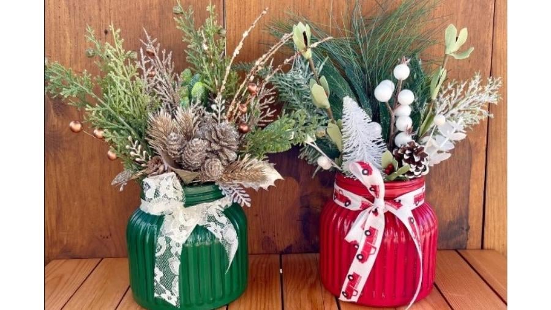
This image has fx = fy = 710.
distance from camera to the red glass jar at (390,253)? approximately 81.8 cm
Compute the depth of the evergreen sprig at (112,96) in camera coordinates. approximately 79.6 cm
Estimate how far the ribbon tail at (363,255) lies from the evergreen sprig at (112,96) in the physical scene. approximately 33.9 cm
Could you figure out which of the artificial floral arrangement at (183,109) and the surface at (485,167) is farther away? the surface at (485,167)
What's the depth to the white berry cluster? approximately 82.1 cm
